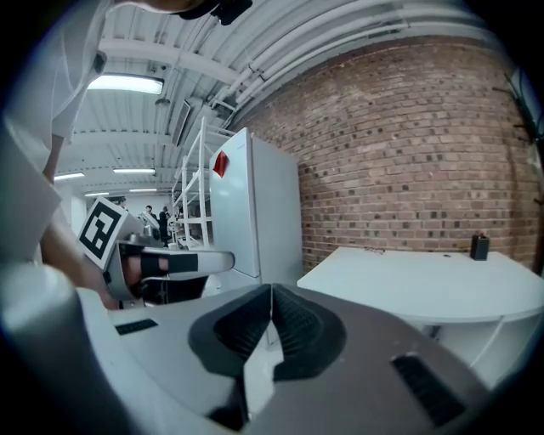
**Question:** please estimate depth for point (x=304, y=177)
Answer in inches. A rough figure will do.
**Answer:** ~42 in

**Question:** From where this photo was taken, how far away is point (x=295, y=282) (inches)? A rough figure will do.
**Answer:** ~39 in

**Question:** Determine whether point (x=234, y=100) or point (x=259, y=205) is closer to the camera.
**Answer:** Point (x=259, y=205)

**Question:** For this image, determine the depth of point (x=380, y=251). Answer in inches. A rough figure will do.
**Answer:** ~26 in

